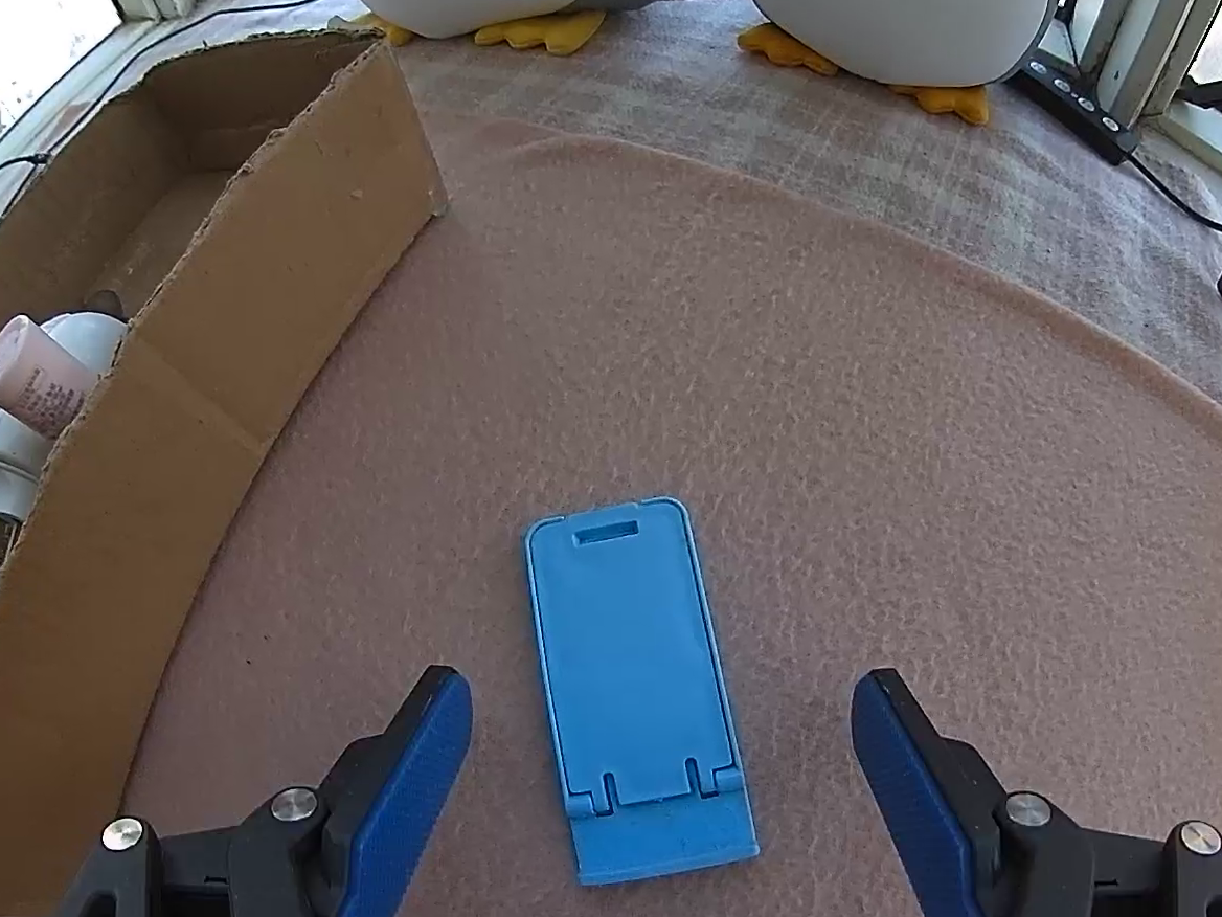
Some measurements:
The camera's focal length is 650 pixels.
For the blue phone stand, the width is 3.6 centimeters.
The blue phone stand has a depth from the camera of 12.6 centimeters.
